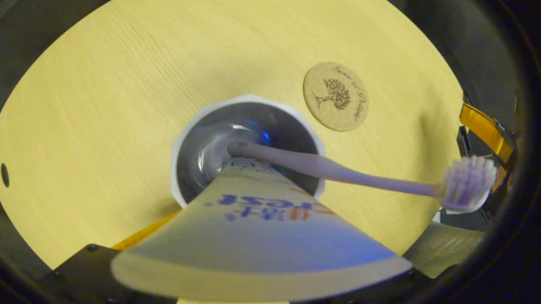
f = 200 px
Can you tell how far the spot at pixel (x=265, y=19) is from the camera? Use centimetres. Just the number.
19.2

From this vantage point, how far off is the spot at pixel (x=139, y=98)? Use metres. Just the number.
0.161

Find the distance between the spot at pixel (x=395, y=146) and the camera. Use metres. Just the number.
0.236

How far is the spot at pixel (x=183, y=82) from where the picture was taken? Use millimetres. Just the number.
172

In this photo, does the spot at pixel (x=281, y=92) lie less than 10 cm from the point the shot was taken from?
No.

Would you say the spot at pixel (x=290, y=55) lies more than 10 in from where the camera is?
No.

